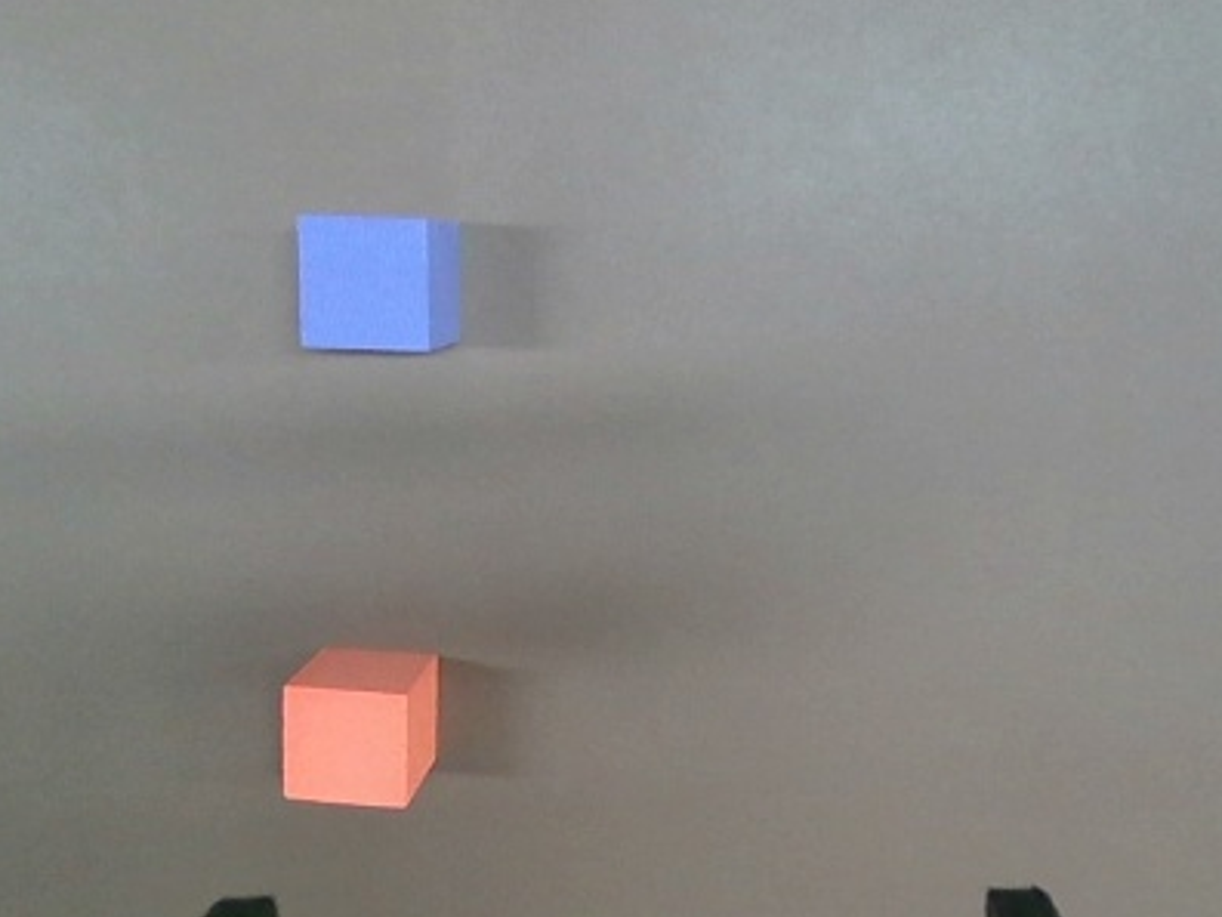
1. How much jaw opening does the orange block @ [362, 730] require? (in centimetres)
8.2cm.
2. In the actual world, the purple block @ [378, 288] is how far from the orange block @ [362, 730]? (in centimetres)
21.4cm.
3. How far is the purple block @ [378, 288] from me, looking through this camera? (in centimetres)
53.7cm.
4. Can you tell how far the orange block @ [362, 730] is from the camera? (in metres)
0.581m.
